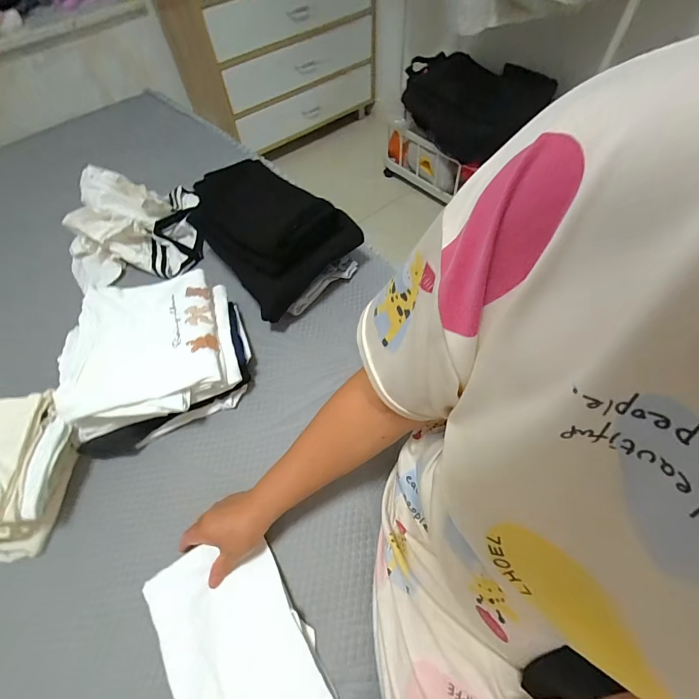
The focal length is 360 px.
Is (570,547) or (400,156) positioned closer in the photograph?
(570,547)

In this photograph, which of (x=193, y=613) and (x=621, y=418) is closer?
(x=621, y=418)

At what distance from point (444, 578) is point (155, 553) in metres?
0.388

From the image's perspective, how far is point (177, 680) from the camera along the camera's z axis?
39.8 cm

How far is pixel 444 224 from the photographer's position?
0.713 feet

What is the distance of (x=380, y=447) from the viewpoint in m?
0.402

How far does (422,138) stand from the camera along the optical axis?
4.423 ft

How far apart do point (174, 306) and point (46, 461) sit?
272mm

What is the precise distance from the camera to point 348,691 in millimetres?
411

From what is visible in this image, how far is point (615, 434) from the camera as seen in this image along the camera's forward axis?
7.13 inches

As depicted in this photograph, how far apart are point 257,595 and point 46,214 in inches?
54.03

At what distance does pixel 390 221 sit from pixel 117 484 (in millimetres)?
1316

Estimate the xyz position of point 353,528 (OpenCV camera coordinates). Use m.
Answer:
(0.005, 0.248, 0.501)

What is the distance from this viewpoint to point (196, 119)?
1034 mm

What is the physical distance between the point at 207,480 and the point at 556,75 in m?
1.406

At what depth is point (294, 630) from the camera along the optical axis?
0.428m

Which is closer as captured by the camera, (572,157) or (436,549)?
(572,157)

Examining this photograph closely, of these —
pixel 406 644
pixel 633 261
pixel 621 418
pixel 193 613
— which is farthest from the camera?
pixel 193 613

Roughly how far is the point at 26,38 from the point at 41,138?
605 millimetres

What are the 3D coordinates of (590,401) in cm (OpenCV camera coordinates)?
(11.3, 2.4, 17.2)

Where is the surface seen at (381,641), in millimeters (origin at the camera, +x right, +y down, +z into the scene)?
(35, 320, 400)

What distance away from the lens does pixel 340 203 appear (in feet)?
5.648

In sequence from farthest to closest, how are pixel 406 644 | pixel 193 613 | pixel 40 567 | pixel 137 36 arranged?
pixel 137 36, pixel 40 567, pixel 193 613, pixel 406 644
